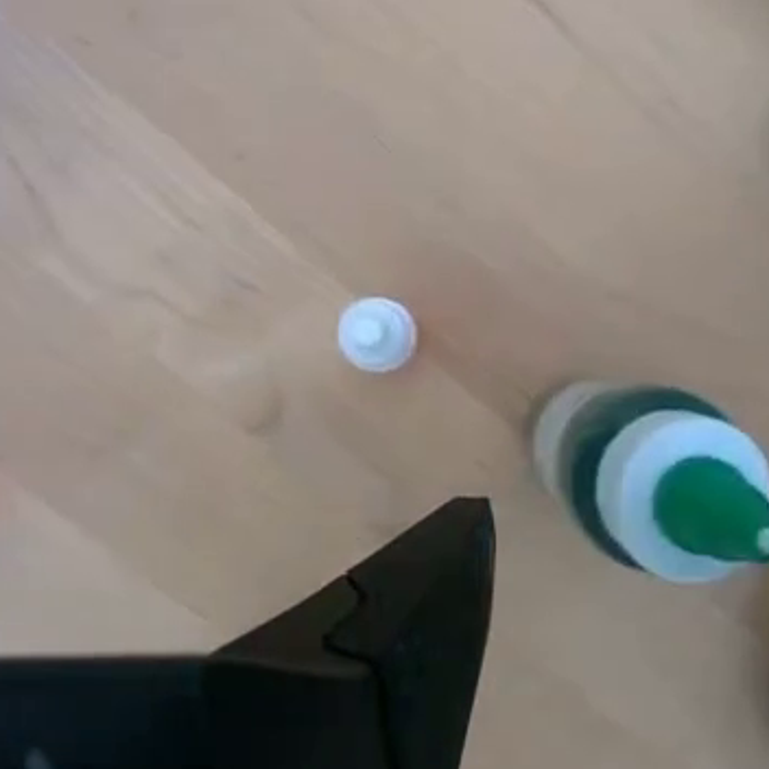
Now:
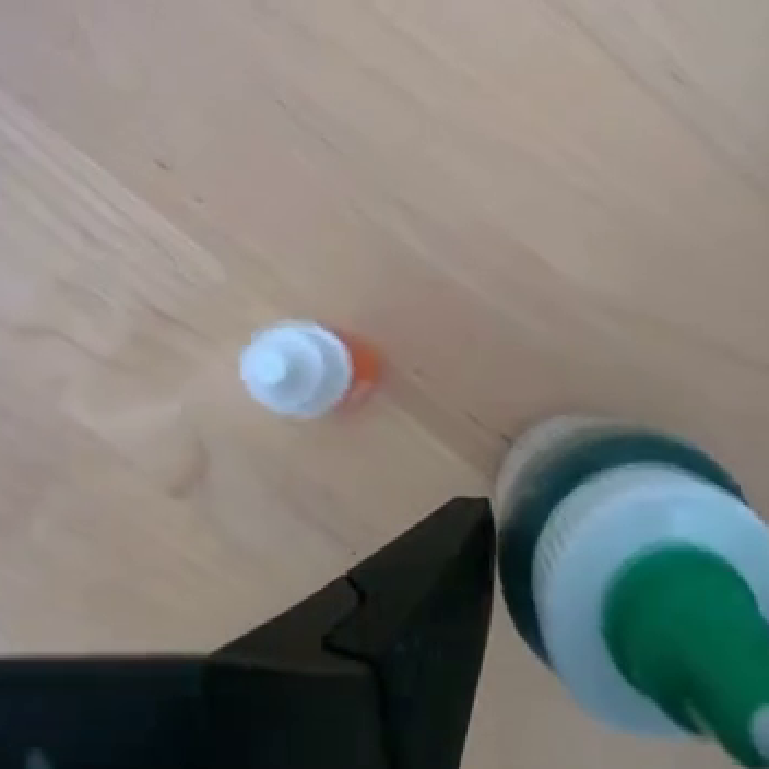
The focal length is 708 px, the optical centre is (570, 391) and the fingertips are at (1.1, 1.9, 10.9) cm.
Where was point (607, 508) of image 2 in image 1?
[649, 442]
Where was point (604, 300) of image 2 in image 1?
[607, 285]
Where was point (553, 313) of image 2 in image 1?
[566, 294]
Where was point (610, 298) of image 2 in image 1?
[612, 284]
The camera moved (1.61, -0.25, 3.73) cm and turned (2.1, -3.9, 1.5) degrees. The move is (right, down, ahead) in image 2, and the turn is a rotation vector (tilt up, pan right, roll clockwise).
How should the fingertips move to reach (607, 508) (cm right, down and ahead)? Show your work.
Match in image 1: (649, 442)
Lens distortion: small
Without the rotation = (649, 442) rotated by (-2.1, 3.9, -1.5) degrees = (700, 466)
Shift in x = 700 − 607 = 93 px
Pixels from centre = 700 − 570 = 130 px
Depth = (focal length × move right − pixels from centre × move ahead) / shift = (708 × 1.61 − 130 × 3.73) / 93 = (1139.88 − 484.9) / 93 = 654.98 / 93 = 7.0 cm
Right of the camera = (x − centre x) × depth / focal length = (607 − 570) × 7.0 / 708 = 0.4 cm
Down from the camera = (y − centre y) × depth / focal length = (508 − 391) × 7.0 / 708 = 1.2 cm
From the fingertips = (right, down, depth) − fingertips = (0.4, 1.2, 7.0) − (1.1, 1.9, 10.9) = (-0.7, -0.7, -3.9) cm
Is that point where the fingertips would close? no
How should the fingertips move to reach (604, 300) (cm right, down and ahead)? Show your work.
Match in image 1: (607, 285)
Lens distortion: small
Without the rotation = (607, 285) rotated by (-2.1, 3.9, -1.5) degrees = (653, 309)
Shift in x = 653 − 604 = 49 px
Pixels from centre = 653 − 570 = 83 px
Depth = (focal length × move right − pixels from centre × move ahead) / shift = (708 × 1.61 − 83 × 3.73) / 49 = (1139.88 − 309.59) / 49 = 830.29 / 49 = 16.9 cm
Right of the camera = (x − centre x) × depth / focal length = (604 − 570) × 16.9 / 708 = 0.8 cm
Down from the camera = (y − centre y) × depth / focal length = (300 − 391) × 16.9 / 708 = -2.2 cm
From the fingertips = (right, down, depth) − fingertips = (0.8, -2.2, 16.9) − (1.1, 1.9, 10.9) = (-0.3, -4.1, 6.0) cm
Is that point where the fingertips would close? no
